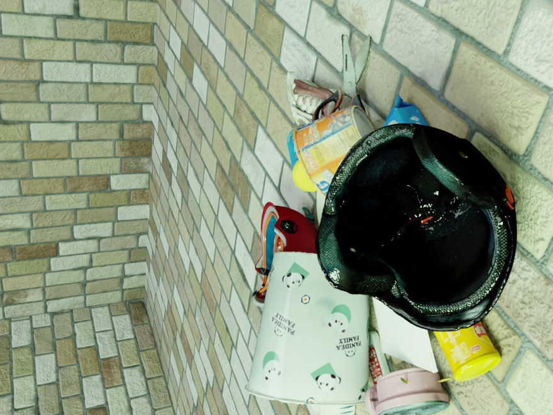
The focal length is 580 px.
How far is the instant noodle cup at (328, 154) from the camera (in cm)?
101.3
